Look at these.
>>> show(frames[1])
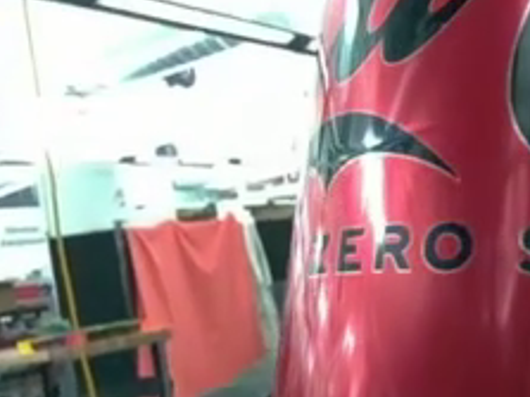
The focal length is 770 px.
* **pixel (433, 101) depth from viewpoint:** 7.1 cm.
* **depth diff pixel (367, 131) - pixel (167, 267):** -544.2 cm.
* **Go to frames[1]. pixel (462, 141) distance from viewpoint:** 6.8 cm.
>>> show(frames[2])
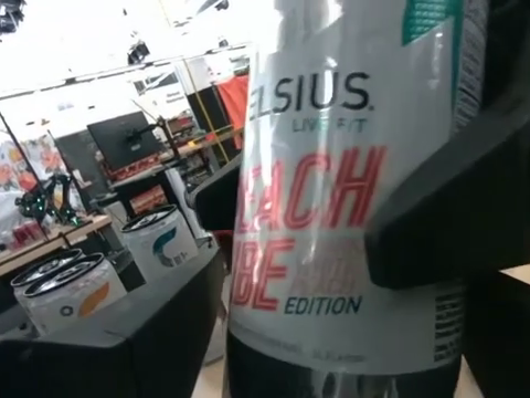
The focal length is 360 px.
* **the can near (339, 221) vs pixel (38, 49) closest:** The can near (339, 221).
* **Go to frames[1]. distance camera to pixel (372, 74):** 7.7 cm.
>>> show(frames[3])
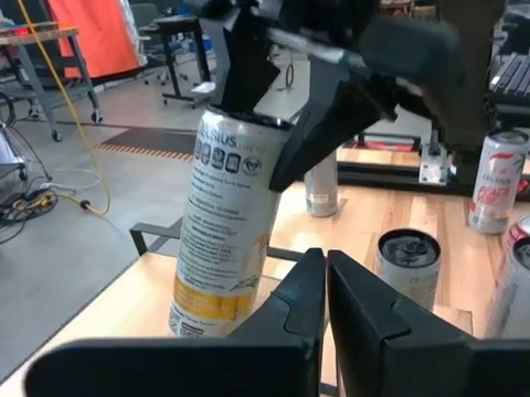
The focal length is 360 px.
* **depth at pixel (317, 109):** 17.9 cm.
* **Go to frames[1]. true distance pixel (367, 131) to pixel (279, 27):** 432.9 cm.
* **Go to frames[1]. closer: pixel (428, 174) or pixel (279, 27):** Pixel (428, 174).
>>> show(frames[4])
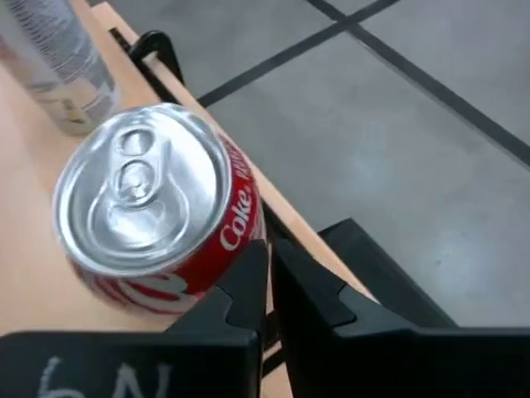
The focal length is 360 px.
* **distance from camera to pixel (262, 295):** 7.2 cm.
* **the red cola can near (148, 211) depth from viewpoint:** 9.2 cm.
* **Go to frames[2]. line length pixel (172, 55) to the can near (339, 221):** 520.3 cm.
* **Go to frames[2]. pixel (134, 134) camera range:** 319.6 cm.
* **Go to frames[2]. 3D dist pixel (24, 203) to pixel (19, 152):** 65.2 cm.
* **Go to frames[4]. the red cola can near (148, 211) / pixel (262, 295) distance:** 3.9 cm.
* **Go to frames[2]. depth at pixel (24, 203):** 280.5 cm.
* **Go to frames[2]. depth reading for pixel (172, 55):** 477.4 cm.
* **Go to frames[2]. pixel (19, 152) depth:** 321.2 cm.
